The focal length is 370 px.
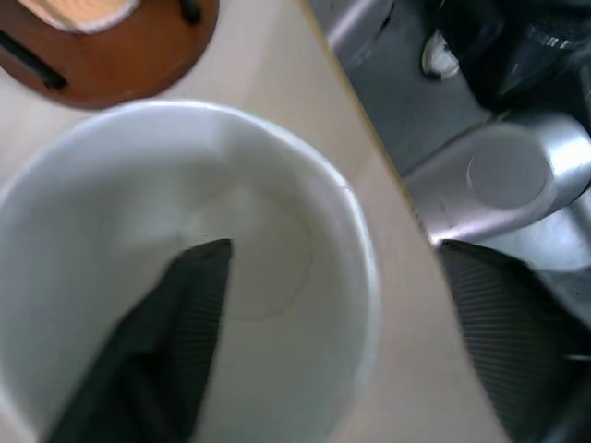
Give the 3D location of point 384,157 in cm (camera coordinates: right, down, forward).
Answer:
(4.2, -3.1, 17.3)

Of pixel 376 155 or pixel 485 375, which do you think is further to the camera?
pixel 376 155

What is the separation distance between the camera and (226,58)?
0.178 metres

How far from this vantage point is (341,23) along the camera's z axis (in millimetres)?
334

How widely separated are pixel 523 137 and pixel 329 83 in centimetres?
17.9

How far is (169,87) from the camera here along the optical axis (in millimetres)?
179

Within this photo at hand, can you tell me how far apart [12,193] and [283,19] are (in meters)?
0.148

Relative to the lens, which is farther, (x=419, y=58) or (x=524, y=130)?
(x=419, y=58)

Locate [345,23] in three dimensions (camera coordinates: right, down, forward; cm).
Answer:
(4.6, -18.4, 33.2)

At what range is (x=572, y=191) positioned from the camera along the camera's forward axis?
0.281m

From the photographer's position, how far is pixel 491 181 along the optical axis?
0.948ft

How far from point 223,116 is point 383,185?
103 millimetres

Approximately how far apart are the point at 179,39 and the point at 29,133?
88mm

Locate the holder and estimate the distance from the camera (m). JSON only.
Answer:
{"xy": [121, 55], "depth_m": 0.176}

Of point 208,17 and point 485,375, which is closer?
point 485,375

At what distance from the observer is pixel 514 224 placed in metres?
0.311

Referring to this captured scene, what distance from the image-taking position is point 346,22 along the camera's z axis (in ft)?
1.087

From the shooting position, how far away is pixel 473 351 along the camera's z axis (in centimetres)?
8.6
